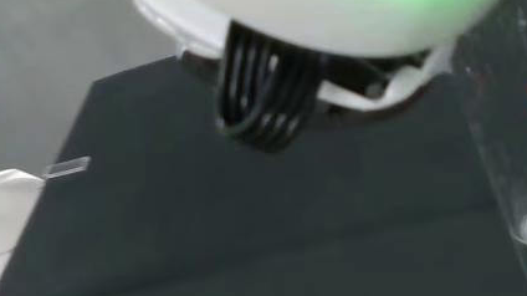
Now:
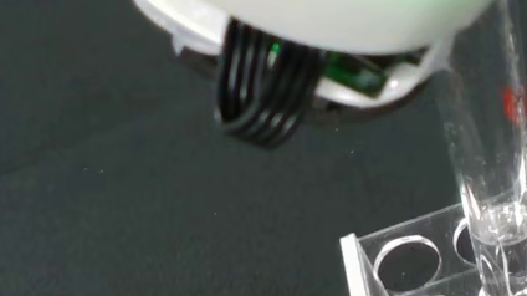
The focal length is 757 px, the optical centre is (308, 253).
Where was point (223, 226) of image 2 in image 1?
out of view
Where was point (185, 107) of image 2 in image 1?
[335, 253]
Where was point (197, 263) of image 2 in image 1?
out of view
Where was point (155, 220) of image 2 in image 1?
out of view
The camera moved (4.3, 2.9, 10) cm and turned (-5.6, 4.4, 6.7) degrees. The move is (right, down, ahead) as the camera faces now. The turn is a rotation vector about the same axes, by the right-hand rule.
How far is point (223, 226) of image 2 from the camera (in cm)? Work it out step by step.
Same point in image 1: out of view, so can't triangulate
Estimated depth ≈ 35.3 cm
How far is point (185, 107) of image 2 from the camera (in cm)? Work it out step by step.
Same point in image 1: (335, 253)
Lens distortion: small
Corrected for the turn = (335, 253) rotated by (5.6, -4.4, -6.7) degrees = (272, 179)
Parallax in x = 272 - 185 = 87 px
Pixels from centre = 272 - 308 = -36 px
Depth = (focal length × move right - pixels from centre × move ahead) / parallax = (757 × 4.3 - (-36) × 10) / 87 = (3255.1 - (-360)) / 87 = 3615.1 / 87 = 41.6 cm
